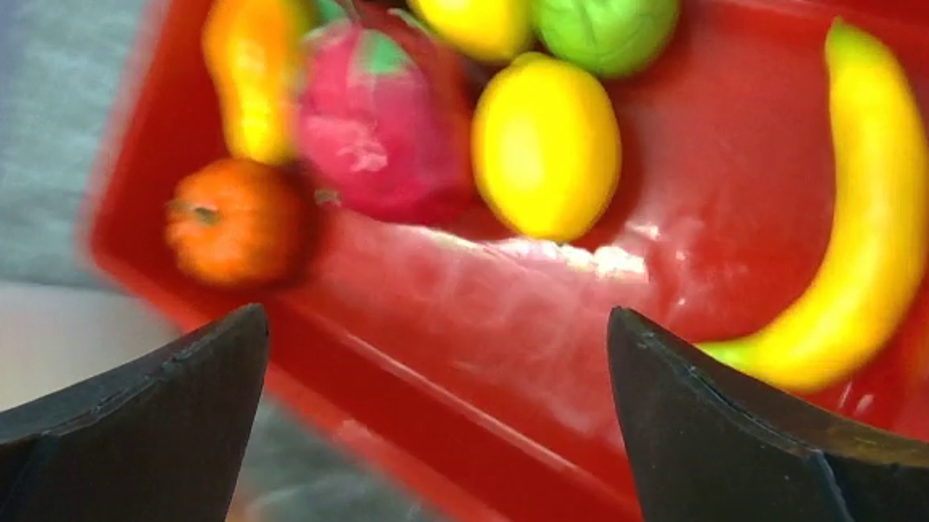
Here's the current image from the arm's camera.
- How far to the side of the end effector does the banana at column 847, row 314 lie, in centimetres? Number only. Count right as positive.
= +15.8
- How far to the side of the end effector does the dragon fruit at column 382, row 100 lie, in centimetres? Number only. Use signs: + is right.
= -2.9
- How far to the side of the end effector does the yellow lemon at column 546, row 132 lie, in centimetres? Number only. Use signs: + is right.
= +4.4
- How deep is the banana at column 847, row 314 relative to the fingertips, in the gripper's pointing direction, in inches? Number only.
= 2.2
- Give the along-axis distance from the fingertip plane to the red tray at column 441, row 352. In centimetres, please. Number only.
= 10.1
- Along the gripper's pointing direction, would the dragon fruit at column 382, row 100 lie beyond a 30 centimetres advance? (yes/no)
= no
